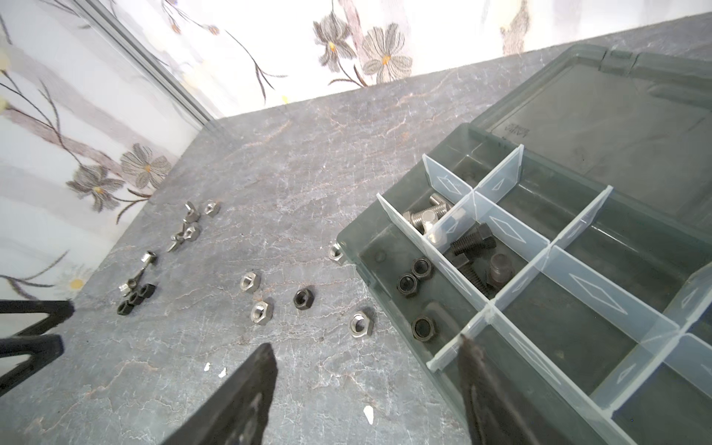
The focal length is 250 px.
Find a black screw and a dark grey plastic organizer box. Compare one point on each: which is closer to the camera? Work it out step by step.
Black screw: pixel (480, 240), depth: about 24.1 cm
Dark grey plastic organizer box: pixel (594, 329), depth: about 19.2 cm
Comparison: 19.2 < 24.1
Answer: dark grey plastic organizer box
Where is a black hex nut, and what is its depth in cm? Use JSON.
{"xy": [124, 308], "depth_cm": 42.2}
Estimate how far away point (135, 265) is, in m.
0.496
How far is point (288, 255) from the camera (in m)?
0.355
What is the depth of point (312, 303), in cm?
30.1
